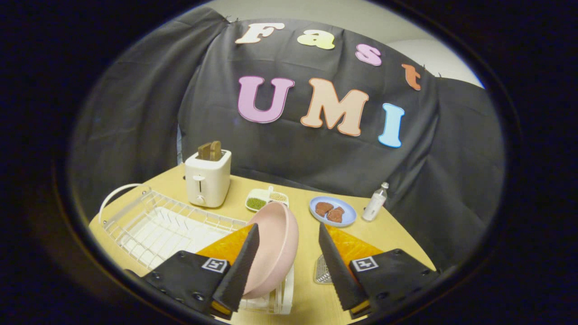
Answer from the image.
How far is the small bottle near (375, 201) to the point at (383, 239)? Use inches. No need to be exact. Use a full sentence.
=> The small bottle near (375, 201) and the point at (383, 239) sit about 7 inches from each other.
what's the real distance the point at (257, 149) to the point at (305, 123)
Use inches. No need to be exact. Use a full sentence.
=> The segment joining the point at (257, 149) and the point at (305, 123) has a length of 13 inches.
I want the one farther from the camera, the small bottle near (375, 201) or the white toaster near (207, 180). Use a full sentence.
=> When the small bottle near (375, 201) and the white toaster near (207, 180) are compared by camera distance, the farther is the small bottle.
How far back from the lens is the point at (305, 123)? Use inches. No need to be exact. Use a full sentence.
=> From the lens, the point at (305, 123) is about 30 inches away.
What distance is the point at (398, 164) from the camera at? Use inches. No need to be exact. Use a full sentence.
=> From the viewpoint of this photo, the point at (398, 164) is 30 inches away.
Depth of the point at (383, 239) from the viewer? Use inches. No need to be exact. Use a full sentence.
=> The scene depth at the point at (383, 239) is 17 inches.
